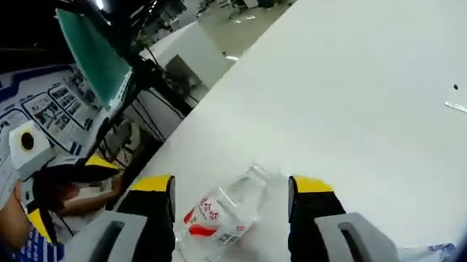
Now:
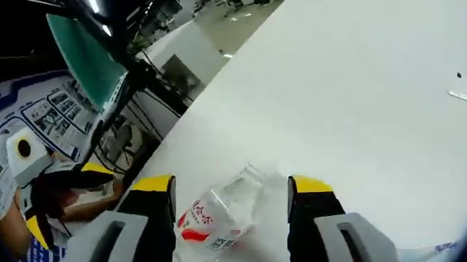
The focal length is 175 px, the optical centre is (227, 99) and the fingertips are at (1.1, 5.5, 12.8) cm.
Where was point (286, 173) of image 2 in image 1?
[287, 173]
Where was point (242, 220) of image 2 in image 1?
[247, 218]
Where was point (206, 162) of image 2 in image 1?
[210, 162]
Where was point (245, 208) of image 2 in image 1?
[250, 205]
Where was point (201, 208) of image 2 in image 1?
[209, 204]
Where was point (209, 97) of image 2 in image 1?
[213, 99]
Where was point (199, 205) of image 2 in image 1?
[207, 202]
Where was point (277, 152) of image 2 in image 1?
[280, 154]
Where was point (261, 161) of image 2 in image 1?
[264, 161]
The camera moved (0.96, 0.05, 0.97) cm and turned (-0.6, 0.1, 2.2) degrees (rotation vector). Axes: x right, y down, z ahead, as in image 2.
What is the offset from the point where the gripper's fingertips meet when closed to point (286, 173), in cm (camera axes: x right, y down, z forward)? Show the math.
Same point in image 1: (287, 173)
Lens distortion: too large to triangulate
Estimated depth ≈ 16.8 cm
Right of the camera ≈ 6.3 cm
Down from the camera ≈ 8.0 cm
Offset = (right, down, depth) − fingertips = (6.3, 8.0, 16.8) − (1.1, 5.5, 12.8) = (5.2, 2.5, 4.0) cm
Between the fingers? no
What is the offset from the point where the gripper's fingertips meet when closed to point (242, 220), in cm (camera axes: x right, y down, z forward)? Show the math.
Same point in image 1: (247, 218)
Lens distortion: too large to triangulate
Estimated depth ≈ 13.8 cm
Right of the camera ≈ 1.5 cm
Down from the camera ≈ 11.7 cm
Offset = (right, down, depth) − fingertips = (1.5, 11.7, 13.8) − (1.1, 5.5, 12.8) = (0.4, 6.2, 1.0) cm
Between the fingers? no
